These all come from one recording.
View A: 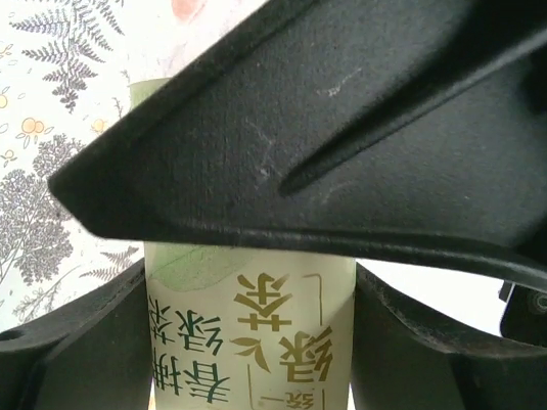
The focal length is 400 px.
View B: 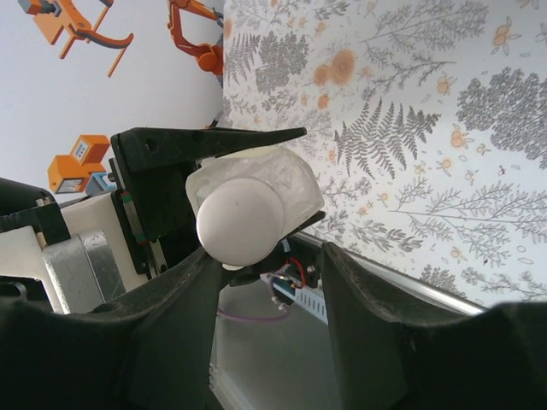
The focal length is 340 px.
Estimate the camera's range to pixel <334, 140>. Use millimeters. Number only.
489
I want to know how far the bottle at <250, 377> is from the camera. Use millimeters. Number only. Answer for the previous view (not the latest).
105
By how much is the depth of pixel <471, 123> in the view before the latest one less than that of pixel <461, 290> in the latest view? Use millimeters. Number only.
286
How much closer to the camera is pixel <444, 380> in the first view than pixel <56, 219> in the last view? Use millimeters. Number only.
69
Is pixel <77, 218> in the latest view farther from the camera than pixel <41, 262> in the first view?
no
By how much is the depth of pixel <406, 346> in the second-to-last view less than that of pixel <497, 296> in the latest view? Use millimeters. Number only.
246
